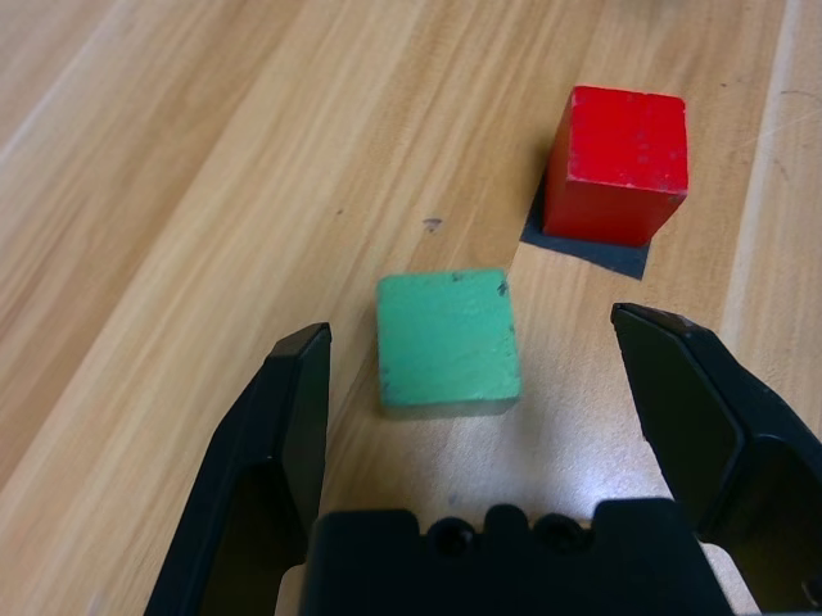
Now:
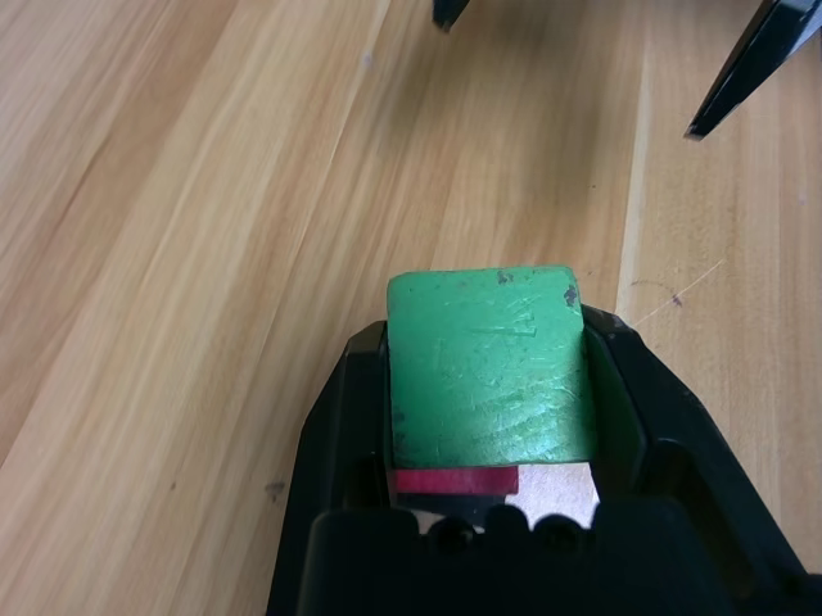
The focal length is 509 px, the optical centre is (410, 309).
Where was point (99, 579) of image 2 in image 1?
[275, 280]
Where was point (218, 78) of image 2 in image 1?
out of view
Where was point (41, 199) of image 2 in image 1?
out of view
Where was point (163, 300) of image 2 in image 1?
[337, 70]
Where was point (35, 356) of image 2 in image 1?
[222, 103]
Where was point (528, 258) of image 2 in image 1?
[678, 64]
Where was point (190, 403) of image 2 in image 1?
[359, 152]
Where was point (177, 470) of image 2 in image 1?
[346, 203]
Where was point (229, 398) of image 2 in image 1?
[394, 151]
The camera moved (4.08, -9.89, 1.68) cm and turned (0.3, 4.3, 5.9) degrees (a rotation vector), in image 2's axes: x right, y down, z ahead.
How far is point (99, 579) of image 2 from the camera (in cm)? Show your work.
Match in image 1: (275, 280)
Lens distortion: small
Without the rotation = (275, 280) rotated by (-0.3, -4.3, -5.9) degrees = (231, 298)
Disparity in y = 298 - 579 = -281 px
Pixels from centre = 298 - 309 = -11 px
Depth = (focal length · move down - pixels from centre · move ahead) / disparity = (509 · (-9.89) - (-11) · 1.68) / (-281) = (-5034.01 - (-18.48)) / (-281) = -5015.53 / (-281) = 17.8 cm
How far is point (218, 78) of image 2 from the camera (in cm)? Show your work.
Match in image 1: out of view, so can't triangulate
Depth by eye ≈ 24.6 cm
